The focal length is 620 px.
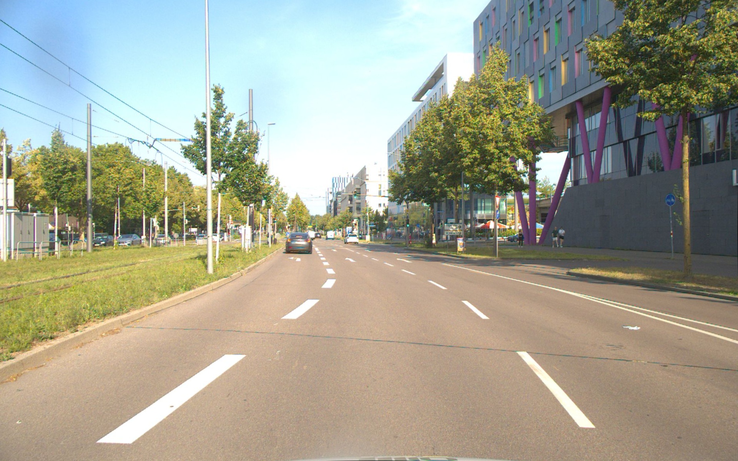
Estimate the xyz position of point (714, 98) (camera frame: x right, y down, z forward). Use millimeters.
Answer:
(10212, -3667, 18667)

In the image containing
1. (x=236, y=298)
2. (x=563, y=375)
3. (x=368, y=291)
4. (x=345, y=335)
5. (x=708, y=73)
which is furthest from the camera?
(x=708, y=73)

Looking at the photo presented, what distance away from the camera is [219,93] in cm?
2355

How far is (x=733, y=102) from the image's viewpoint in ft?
63.8

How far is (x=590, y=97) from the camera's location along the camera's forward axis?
5151cm

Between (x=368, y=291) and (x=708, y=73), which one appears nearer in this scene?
(x=368, y=291)

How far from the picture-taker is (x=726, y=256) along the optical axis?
31.2 metres

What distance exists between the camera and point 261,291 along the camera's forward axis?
14426 mm

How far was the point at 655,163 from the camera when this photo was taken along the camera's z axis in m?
43.5

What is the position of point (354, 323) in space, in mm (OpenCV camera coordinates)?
(-316, 1436, 9634)

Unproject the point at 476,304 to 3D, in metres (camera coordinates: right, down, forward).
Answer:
(2.06, 1.50, 12.63)

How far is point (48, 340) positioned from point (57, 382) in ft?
6.15

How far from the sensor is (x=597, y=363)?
23.0 feet

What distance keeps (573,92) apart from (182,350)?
50.0m

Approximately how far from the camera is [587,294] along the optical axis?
593 inches

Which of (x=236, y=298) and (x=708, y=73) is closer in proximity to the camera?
(x=236, y=298)

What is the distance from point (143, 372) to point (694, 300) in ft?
40.1

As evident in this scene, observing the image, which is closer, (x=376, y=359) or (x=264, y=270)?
(x=376, y=359)

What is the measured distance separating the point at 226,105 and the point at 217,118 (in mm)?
734

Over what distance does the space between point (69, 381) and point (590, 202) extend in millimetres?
47541

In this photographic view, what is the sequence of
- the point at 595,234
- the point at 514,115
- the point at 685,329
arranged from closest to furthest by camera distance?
the point at 685,329
the point at 514,115
the point at 595,234

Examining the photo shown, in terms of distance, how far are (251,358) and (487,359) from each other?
2682 mm

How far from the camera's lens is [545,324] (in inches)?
382
